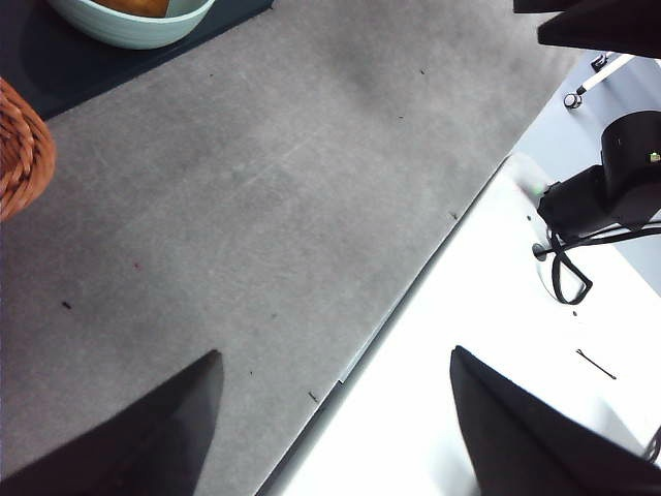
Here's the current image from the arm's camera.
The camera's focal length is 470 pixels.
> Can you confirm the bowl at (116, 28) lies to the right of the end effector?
No.
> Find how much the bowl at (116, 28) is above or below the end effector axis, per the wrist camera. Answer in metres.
0.096 m up in the tool frame.
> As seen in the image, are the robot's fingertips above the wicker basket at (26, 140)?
No.
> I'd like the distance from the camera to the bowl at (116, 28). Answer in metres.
Roughly 0.288 m from the viewpoint.
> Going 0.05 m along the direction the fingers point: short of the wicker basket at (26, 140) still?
Yes.
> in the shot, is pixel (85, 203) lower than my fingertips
No.
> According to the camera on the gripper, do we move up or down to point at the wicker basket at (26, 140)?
Up, in its own frame.
